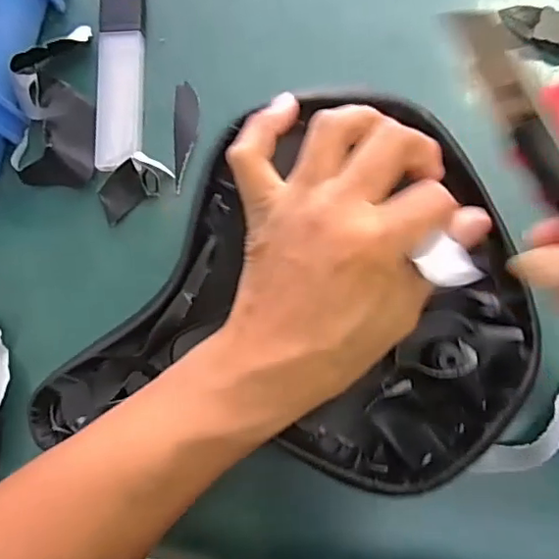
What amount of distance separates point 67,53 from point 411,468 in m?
0.296

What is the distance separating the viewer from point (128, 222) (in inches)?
13.12

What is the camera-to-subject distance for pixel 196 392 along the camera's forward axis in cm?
23.1

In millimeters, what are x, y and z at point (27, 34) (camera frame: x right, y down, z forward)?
(-149, -144, 334)

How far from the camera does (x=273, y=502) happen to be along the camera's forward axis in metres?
0.300

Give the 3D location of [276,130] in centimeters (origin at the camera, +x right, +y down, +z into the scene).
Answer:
(-0.3, -6.4, 25.2)

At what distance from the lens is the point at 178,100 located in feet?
1.112

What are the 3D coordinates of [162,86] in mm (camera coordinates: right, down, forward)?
(-70, -113, 339)

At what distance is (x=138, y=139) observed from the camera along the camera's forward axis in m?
0.333

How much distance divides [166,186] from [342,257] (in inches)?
6.05

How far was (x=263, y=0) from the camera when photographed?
345mm

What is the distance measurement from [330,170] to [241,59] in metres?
0.140

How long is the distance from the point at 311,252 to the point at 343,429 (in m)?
0.093

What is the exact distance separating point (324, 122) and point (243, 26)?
137 mm

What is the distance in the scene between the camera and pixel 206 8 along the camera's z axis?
13.59 inches

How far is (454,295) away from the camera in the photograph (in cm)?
26.9

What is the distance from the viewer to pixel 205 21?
0.345 meters
